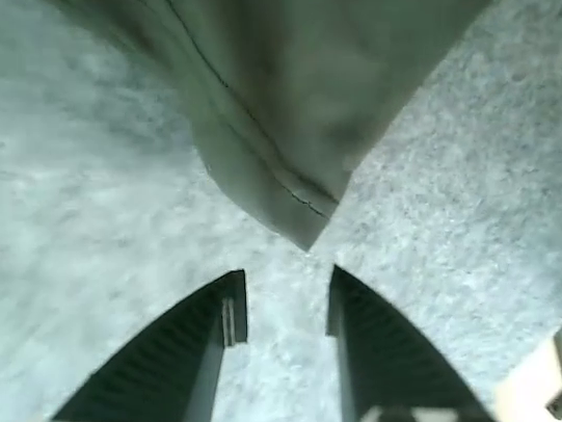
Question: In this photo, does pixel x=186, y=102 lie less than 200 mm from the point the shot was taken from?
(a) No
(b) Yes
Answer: (b)

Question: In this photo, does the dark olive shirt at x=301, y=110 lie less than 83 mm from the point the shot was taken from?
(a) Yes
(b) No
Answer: (b)

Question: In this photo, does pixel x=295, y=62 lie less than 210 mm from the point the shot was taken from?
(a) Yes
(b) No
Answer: (a)

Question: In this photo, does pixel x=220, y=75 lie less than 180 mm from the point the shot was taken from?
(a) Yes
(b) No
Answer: (a)

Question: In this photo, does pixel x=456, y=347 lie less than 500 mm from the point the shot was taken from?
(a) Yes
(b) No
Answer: (a)

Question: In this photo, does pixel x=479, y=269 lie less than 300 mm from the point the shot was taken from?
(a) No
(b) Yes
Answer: (b)

